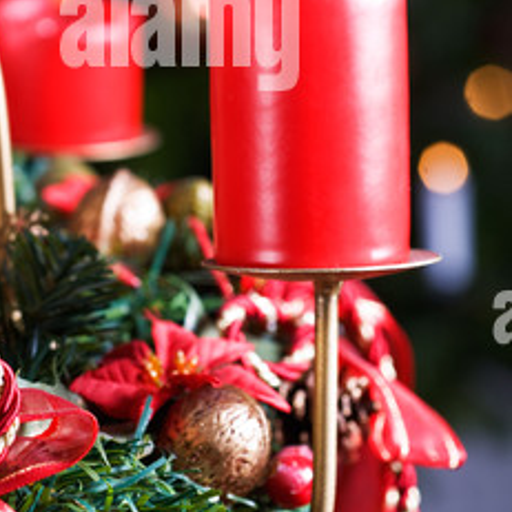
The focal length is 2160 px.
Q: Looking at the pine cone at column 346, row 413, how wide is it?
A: 2.6 centimeters.
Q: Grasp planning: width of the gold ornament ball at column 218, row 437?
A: 3.0 centimeters.
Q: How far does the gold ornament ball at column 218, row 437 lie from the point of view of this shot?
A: 55.5 centimeters.
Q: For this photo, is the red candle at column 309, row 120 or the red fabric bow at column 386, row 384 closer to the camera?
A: The red candle.
